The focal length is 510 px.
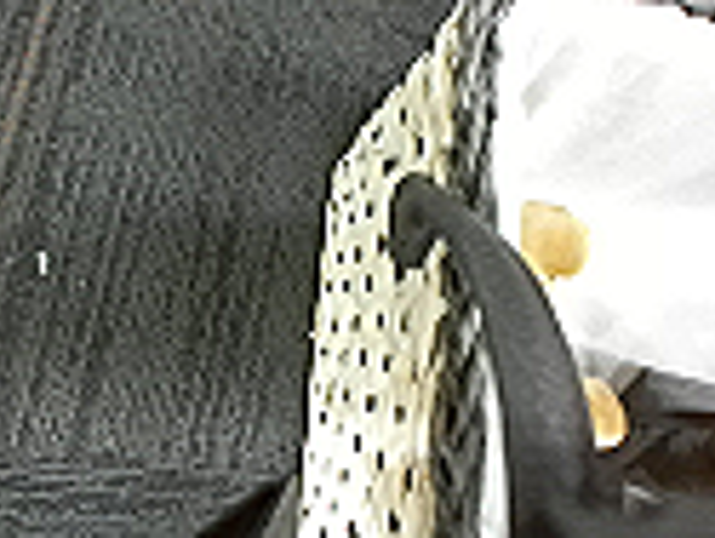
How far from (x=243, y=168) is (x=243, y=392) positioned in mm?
127

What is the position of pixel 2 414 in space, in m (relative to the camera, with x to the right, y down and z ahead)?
(-0.173, 0.071, 0.250)

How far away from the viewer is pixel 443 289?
0.144 meters

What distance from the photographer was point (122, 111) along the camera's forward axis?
28.7 centimetres

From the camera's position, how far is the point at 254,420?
28.0 centimetres

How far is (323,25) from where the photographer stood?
1.073 feet

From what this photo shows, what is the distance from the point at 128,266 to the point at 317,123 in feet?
0.451

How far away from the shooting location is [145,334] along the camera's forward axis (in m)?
0.273

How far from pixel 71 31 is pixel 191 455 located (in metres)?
0.239

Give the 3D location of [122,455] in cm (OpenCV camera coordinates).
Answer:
(-12.0, 9.5, 26.1)

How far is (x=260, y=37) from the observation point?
31.4 cm

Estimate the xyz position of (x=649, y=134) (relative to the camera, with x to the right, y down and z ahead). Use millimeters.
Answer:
(130, -60, 227)

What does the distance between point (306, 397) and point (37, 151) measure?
194mm

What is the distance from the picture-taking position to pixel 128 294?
0.274 meters

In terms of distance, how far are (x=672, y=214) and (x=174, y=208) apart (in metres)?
0.301

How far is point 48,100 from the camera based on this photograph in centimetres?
27.8

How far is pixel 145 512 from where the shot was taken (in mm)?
260

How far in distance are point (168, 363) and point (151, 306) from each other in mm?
32
